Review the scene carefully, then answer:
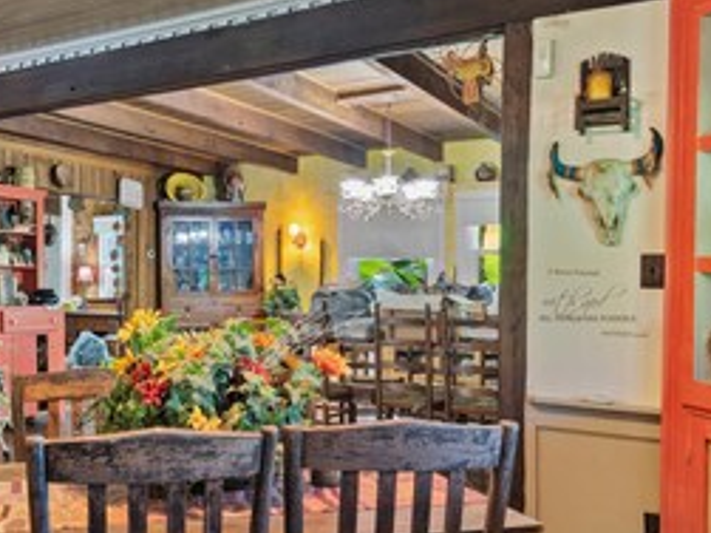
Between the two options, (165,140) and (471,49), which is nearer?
(471,49)

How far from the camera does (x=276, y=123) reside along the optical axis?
740 cm

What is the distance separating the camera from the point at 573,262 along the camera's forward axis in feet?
11.0

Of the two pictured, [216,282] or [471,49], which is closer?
[471,49]

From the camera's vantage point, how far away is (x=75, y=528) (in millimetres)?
1748

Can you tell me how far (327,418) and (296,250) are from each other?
14.8ft

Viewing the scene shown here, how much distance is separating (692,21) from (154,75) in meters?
2.41

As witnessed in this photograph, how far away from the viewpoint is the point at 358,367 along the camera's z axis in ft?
18.5

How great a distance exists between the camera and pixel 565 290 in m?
3.37

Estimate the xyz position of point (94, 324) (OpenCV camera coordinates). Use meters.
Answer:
(-2.40, 0.53, 7.25)

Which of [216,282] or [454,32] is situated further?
[216,282]

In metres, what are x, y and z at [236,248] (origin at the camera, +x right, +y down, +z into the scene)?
(-1.29, -0.19, 8.62)

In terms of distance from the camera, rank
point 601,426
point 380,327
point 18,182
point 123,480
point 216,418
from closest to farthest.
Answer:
1. point 123,480
2. point 216,418
3. point 601,426
4. point 380,327
5. point 18,182

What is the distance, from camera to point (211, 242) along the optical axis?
334 inches

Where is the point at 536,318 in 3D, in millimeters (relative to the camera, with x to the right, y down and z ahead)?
(659, 210, 3404)

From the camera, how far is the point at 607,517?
10.8 ft

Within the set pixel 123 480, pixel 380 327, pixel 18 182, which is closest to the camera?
pixel 123 480

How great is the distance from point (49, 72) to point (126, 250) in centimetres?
357

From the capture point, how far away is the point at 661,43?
3.25 m

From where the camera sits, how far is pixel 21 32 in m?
4.21

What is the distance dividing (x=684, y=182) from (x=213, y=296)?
5.95 m

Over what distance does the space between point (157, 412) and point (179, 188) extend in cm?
666

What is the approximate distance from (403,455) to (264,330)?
27.2 inches
